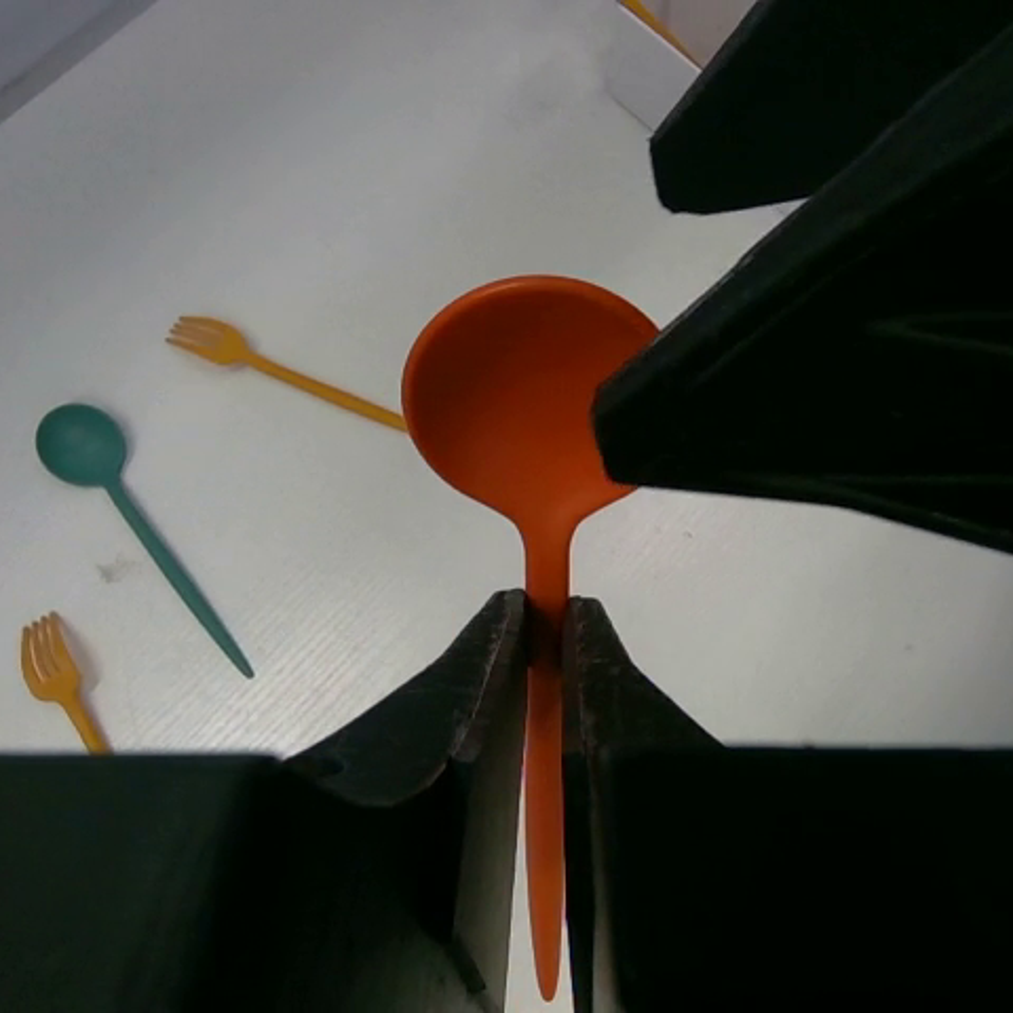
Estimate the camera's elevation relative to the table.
43.1 centimeters
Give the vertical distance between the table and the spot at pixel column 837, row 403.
35.8 centimeters
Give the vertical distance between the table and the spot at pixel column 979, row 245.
37.5 centimeters
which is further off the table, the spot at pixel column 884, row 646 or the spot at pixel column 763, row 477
the spot at pixel column 763, row 477
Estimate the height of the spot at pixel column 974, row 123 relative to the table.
38.2 centimeters
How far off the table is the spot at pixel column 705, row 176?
31.6 centimeters
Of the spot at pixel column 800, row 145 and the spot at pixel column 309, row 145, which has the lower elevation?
the spot at pixel column 309, row 145
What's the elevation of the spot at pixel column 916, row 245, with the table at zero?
37.4 centimeters
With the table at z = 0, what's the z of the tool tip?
28.2 centimeters
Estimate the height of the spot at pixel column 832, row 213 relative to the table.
37.1 centimeters
